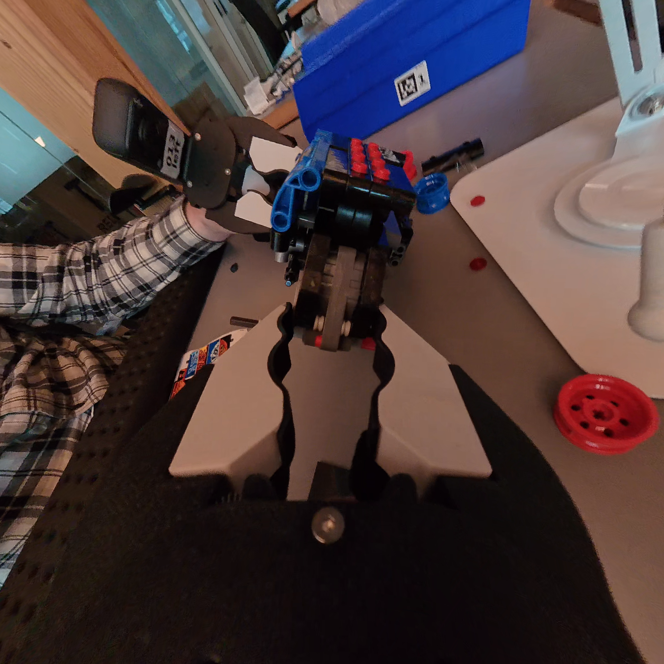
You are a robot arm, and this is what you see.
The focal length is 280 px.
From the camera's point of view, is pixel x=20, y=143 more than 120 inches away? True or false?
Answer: false
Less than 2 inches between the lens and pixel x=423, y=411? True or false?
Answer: false
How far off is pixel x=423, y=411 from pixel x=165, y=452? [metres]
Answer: about 0.065 metres
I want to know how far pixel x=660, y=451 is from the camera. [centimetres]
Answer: about 11.8 centimetres
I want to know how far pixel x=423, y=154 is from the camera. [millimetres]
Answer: about 321 millimetres
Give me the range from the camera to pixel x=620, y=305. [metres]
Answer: about 0.150 metres
